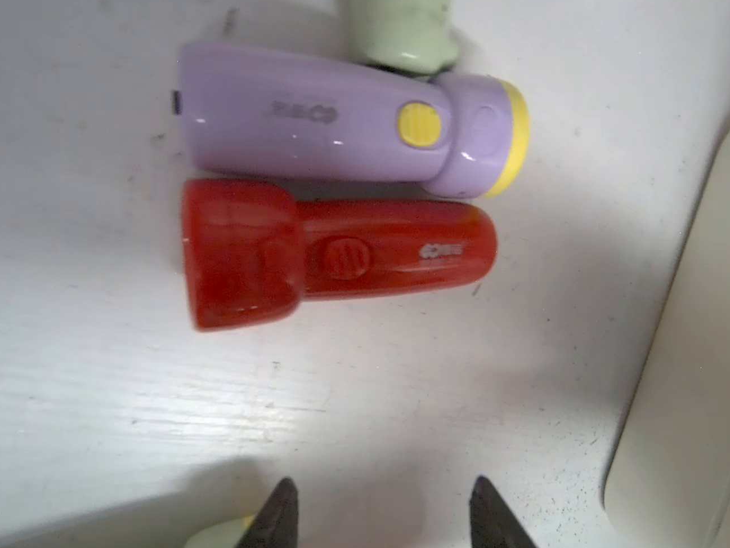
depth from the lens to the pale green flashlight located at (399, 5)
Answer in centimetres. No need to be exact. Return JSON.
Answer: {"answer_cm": 12}
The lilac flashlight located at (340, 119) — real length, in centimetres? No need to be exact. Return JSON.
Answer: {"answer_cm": 11}
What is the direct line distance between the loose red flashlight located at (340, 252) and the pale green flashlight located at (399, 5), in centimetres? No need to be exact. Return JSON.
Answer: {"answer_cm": 8}
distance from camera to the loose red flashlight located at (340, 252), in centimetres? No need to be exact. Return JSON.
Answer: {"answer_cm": 12}
